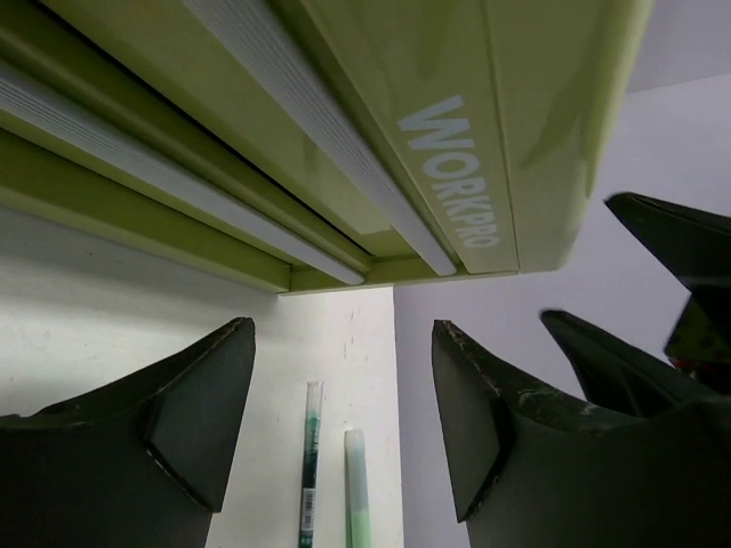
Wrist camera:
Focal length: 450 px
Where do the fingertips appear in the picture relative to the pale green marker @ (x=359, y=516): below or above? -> The fingertips appear above the pale green marker @ (x=359, y=516) in the picture.
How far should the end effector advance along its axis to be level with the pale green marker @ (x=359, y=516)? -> I'd say 11 millimetres.
